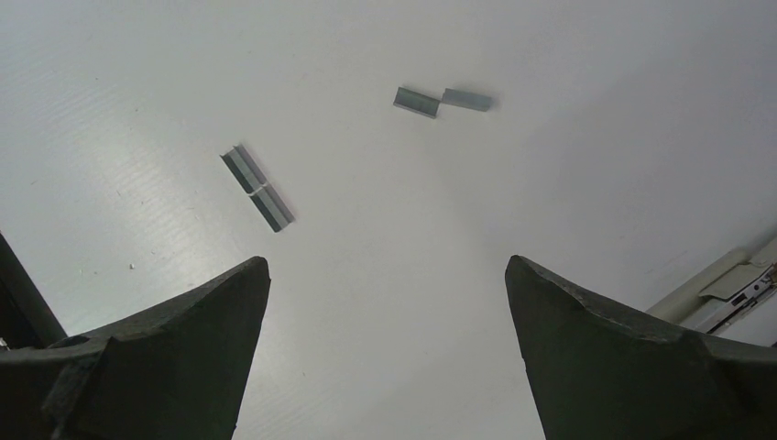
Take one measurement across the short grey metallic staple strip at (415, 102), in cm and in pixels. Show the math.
True size ~ 3.3 cm
Edge pixels: (395, 95), (437, 110)
Size in the image = sqrt((437 - 395)**2 + (110 - 95)**2) = 45 px
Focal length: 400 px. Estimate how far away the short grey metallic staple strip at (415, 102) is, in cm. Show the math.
Distance from the camera = focal length * true size / size in the image = 400 * 3.3 / 45 = 29.3 cm
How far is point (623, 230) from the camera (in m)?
0.30
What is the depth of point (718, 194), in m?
0.30
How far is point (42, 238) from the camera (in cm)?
29.3
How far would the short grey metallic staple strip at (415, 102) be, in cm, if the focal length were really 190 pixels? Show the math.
Distance from the camera = focal length * true size / size in the image = 190 * 3.3 / 45 = 13.9 cm
